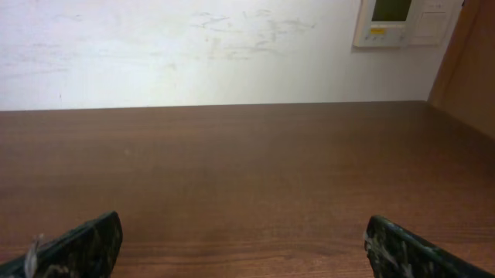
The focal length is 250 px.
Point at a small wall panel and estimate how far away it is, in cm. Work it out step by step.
Position in the image: (390, 18)
Edge pixels: (357, 24), (414, 24)
Span in pixels = 414 - 357 = 57 px
True span: about 13.3 cm
Distance from the camera = focal length * true span / span in pixels = 250 * 13.3 / 57 = 58.3 cm
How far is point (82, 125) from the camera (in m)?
0.53
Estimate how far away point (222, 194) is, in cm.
35.4
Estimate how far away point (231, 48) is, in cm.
56.0
